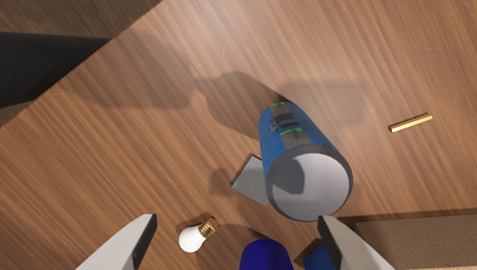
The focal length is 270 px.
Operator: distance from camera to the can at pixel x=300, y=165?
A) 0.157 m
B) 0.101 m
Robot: A
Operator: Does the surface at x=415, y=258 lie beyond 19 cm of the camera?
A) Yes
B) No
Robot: A
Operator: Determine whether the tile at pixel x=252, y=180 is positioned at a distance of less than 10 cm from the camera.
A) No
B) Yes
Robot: A
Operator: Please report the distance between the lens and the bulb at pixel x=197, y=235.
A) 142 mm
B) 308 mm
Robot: B
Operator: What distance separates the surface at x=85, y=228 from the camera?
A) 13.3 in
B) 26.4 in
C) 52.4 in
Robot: A
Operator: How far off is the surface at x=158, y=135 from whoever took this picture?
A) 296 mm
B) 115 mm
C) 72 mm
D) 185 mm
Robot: A
